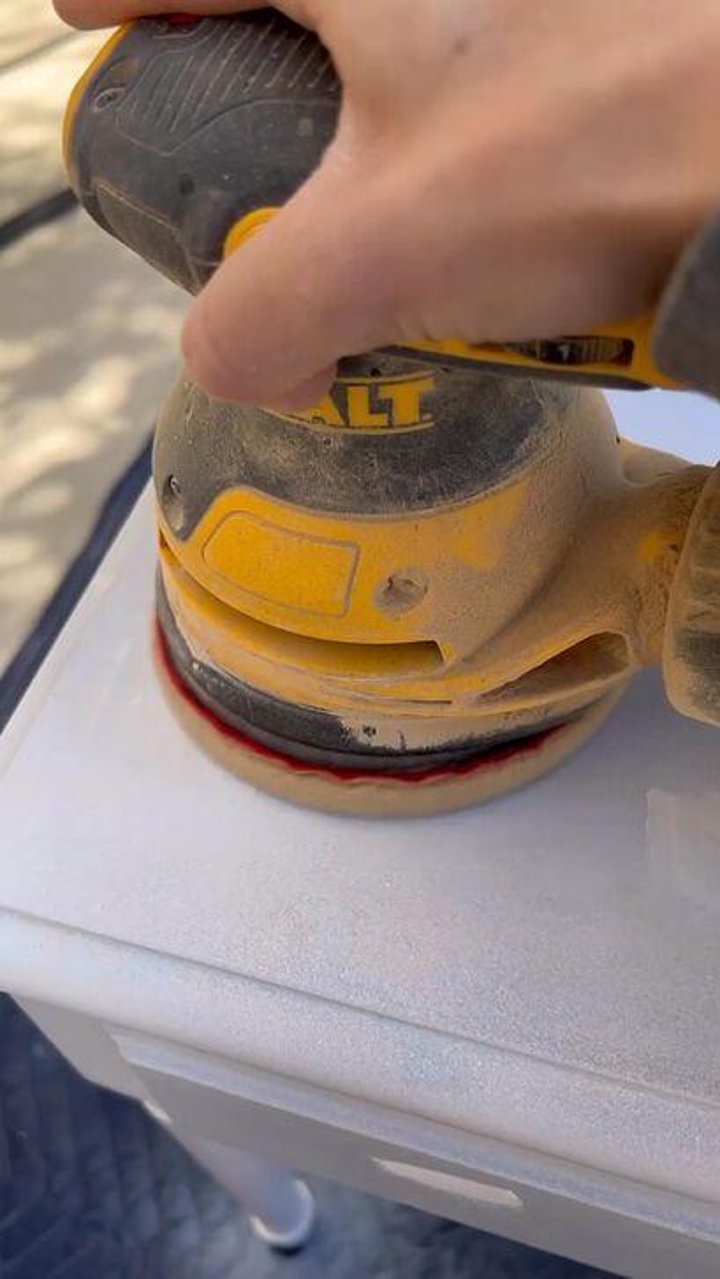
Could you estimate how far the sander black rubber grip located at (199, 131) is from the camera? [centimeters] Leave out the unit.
45.1
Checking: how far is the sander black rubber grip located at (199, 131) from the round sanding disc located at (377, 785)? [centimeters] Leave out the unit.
20.4
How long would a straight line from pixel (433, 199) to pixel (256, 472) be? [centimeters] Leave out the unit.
13.1
